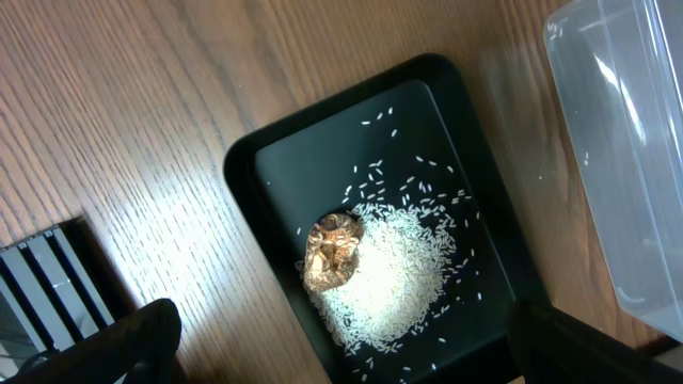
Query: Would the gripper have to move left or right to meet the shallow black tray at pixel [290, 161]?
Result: left
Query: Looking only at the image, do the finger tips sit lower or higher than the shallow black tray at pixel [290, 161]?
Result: lower
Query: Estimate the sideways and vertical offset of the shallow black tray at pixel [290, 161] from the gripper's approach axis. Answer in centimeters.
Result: left by 4.3, then down by 3.0
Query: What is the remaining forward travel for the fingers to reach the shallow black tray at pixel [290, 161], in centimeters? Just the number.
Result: 19.4
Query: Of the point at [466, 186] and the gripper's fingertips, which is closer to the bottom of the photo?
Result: the gripper's fingertips
